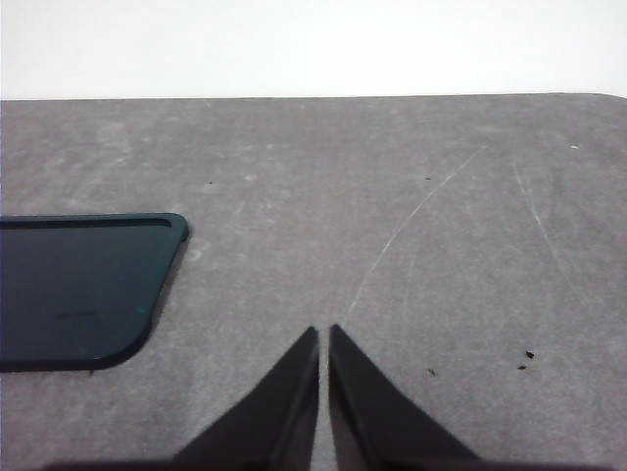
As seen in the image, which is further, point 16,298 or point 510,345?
point 16,298

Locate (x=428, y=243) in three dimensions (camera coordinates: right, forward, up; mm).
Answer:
(88, 364, -8)

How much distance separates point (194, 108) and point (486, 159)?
411 millimetres

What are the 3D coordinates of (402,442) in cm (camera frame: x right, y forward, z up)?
(1.3, 7.0, -3.3)

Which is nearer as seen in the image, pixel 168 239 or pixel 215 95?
pixel 168 239

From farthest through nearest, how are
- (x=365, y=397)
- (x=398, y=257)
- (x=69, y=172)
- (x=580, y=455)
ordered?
1. (x=69, y=172)
2. (x=398, y=257)
3. (x=580, y=455)
4. (x=365, y=397)

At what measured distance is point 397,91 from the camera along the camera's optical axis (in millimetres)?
685

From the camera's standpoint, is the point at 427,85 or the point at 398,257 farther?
the point at 427,85

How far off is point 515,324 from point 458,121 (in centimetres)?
39.0

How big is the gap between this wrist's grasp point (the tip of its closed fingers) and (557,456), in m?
0.164

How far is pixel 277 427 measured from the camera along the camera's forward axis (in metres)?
0.074

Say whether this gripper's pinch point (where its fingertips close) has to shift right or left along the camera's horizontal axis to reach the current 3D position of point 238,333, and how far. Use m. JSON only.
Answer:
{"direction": "left", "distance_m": 0.054}

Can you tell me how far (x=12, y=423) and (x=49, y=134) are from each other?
1.442ft

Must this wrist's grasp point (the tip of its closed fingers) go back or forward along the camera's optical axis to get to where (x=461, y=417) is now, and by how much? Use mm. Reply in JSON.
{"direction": "forward", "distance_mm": 108}

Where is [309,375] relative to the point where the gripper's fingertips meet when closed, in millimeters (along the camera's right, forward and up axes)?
(-4, -28, -1)

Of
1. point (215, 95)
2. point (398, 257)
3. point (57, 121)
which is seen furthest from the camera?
point (215, 95)

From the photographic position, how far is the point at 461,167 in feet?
1.596

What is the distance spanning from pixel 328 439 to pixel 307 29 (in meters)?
0.568

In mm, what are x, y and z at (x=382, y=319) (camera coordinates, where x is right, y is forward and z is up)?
(40, 291, -56)

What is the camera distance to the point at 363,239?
0.369m

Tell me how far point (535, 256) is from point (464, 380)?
0.483 ft

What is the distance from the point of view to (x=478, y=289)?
31.6 cm

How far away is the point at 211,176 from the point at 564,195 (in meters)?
0.356

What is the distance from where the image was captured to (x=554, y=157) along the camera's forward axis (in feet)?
1.665

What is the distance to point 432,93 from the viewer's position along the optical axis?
69.0 cm

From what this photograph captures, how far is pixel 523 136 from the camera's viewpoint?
1.838 feet

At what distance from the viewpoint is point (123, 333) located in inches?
10.77
